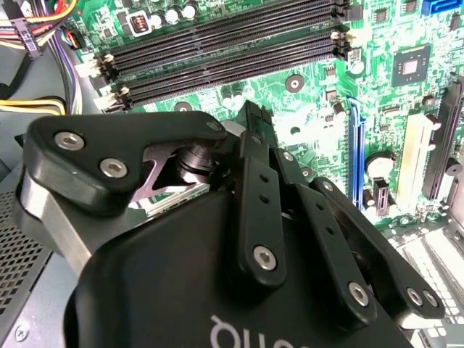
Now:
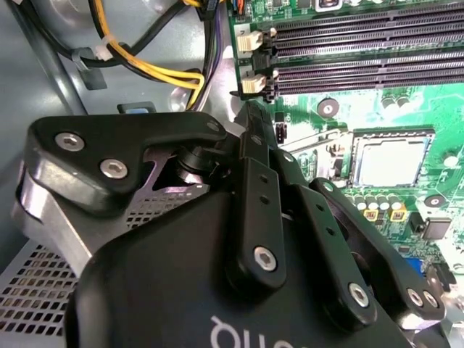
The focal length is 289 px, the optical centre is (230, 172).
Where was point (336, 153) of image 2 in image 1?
hidden
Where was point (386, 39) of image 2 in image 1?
[198, 49]
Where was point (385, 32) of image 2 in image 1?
[194, 44]
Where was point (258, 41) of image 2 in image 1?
[96, 66]
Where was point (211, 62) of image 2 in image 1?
[70, 89]
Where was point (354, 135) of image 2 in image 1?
hidden
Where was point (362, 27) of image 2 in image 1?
[176, 43]
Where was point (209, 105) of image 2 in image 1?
hidden
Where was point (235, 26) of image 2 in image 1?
[82, 57]
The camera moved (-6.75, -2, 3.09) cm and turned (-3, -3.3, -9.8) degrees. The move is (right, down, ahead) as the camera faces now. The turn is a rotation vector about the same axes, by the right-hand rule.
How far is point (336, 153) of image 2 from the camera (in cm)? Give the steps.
In image 1: hidden, so can't triangulate
Depth ≈ 17.7 cm
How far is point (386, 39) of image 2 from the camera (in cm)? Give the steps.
In image 1: (198, 49)
Lens distortion: small
With the camera's turn undone = (198, 49) rotated by (3, 3.3, 9.8) degrees = (237, 29)
Shift in x = 237 - 386 = -149 px
Pixels from centre = 237 - 230 = 7 px
Depth = (focal length * move right - pixels from centre * move ahead) / shift = (289 * (-6.75) - 7 * 3.09) / (-149) = (-1950.75 - 21.63) / (-149) = -1972.38 / (-149) = 13.2 cm
